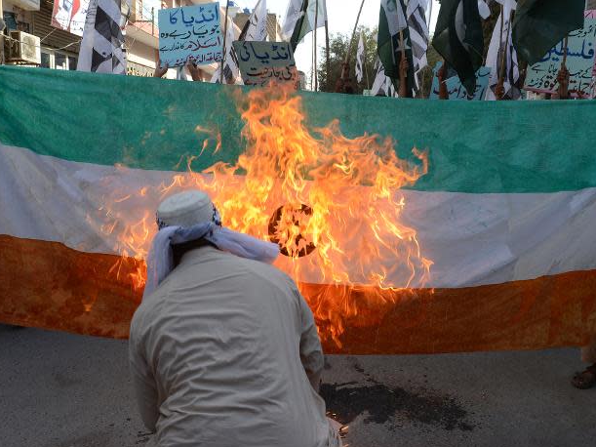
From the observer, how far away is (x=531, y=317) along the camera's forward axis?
3439 millimetres

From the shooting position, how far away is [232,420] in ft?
5.50

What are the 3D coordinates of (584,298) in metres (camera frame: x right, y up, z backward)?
(1.81, -0.47, -3.42)

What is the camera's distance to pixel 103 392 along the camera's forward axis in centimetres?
385

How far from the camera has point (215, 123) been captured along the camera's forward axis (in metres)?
3.42

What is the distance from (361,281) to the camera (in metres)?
3.44

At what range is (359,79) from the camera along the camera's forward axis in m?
14.7

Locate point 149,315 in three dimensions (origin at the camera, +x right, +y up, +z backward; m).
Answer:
(-0.49, -0.30, -1.83)

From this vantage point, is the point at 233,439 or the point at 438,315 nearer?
the point at 233,439

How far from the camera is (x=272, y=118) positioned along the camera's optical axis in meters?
3.38

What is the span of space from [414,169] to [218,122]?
126 cm

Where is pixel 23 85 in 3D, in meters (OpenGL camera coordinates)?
(-1.70, 0.86, -3.47)

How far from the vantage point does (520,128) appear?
11.2ft

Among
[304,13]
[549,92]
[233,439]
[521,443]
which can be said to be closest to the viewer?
[233,439]

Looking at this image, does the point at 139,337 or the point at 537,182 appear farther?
the point at 537,182

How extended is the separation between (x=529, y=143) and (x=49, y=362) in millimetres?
3834

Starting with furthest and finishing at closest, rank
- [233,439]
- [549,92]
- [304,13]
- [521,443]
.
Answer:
[304,13], [549,92], [521,443], [233,439]

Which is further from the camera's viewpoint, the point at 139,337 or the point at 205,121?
the point at 205,121

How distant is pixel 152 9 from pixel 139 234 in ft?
77.3

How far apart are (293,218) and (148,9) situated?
23.5 meters

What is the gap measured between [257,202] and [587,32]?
4395 millimetres

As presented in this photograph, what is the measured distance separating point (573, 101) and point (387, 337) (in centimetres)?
186

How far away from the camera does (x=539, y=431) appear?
3397 mm
